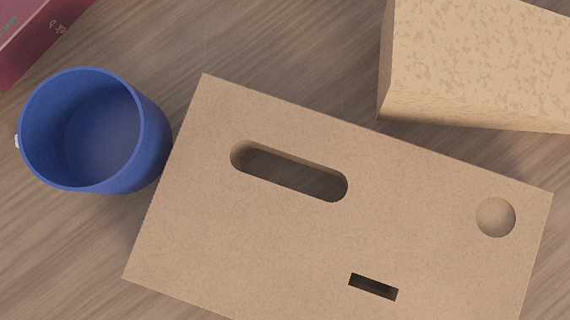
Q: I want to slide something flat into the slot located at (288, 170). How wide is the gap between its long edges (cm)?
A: 1.4 centimeters
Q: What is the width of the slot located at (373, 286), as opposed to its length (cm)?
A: 0.5 centimeters
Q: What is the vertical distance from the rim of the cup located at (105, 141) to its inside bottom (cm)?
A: 3.9 centimeters
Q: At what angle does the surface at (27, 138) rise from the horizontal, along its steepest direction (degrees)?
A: 89 degrees
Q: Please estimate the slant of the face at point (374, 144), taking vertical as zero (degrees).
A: 90 degrees
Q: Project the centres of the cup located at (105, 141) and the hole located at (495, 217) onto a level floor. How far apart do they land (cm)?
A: 17.7 centimeters
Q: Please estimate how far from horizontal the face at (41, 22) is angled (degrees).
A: 90 degrees
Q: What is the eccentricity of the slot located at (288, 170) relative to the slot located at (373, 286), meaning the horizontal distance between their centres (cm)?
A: 6.1 centimeters
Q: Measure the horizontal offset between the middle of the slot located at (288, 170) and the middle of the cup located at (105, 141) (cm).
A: 8.6 centimeters
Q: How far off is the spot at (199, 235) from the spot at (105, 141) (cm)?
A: 7.0 centimeters
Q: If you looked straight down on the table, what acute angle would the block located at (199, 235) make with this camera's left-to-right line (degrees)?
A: 20 degrees
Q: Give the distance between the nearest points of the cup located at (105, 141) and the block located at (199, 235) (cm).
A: 0.8 centimeters
